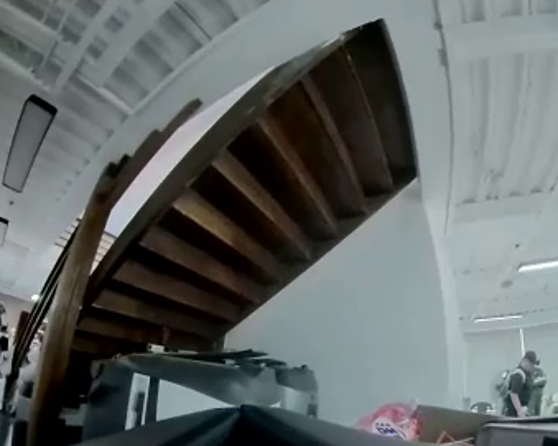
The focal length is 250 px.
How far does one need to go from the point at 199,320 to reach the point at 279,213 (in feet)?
3.86

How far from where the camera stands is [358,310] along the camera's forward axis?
176.5 cm

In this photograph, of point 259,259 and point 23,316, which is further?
point 23,316

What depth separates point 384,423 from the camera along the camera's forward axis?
500mm

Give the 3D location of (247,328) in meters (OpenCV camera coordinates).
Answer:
(-0.265, 0.930, 2.072)

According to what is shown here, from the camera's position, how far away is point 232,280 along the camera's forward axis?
5.906 ft

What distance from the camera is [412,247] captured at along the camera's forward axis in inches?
72.61

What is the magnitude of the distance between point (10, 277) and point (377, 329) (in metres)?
6.65

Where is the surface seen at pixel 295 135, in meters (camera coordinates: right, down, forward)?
(0.097, -0.494, 1.445)

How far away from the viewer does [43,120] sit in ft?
3.93

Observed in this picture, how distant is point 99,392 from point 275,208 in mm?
1374

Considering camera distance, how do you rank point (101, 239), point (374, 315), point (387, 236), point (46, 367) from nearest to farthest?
point (46, 367)
point (101, 239)
point (374, 315)
point (387, 236)

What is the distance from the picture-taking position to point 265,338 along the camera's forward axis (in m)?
1.95

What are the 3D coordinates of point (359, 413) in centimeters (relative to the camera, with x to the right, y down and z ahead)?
(60.4, 125.3, 137.5)

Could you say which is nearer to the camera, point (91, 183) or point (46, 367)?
point (46, 367)

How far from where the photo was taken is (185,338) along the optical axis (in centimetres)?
187.2

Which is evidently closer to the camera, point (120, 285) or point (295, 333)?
point (120, 285)

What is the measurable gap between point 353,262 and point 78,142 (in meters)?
2.57

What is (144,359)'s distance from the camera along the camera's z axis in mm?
681

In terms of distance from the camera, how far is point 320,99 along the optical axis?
1.36 metres

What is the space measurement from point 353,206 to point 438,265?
0.76 meters

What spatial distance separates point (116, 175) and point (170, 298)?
1032mm

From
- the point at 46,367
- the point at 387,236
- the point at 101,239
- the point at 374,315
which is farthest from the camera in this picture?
the point at 387,236
